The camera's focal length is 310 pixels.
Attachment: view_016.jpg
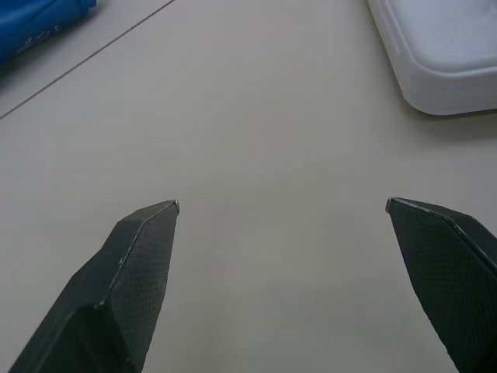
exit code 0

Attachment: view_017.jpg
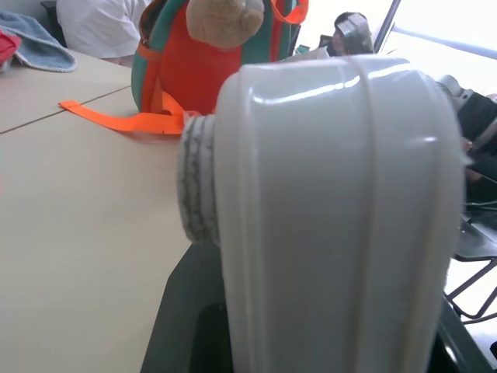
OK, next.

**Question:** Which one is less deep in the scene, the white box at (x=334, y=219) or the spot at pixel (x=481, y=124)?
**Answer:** the white box at (x=334, y=219)

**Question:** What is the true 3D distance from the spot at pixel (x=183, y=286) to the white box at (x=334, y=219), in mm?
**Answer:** 33 mm

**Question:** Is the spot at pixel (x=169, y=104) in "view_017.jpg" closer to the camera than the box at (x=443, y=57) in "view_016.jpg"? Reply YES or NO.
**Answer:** NO

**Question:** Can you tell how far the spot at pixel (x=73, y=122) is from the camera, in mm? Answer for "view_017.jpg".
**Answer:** 343 mm

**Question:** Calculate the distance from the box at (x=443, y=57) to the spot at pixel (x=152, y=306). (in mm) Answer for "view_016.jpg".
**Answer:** 147 mm

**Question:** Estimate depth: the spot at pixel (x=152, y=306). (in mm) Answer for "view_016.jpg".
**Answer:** 74 mm

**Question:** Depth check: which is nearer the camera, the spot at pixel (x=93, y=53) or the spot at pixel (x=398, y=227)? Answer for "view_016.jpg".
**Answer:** the spot at pixel (x=398, y=227)

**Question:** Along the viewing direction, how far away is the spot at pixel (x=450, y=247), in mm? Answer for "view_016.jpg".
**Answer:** 70 mm

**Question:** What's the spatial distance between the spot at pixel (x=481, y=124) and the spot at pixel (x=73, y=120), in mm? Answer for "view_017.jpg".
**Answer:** 450 mm

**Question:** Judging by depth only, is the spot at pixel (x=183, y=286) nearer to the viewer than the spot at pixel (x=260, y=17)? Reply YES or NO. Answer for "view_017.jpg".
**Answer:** YES

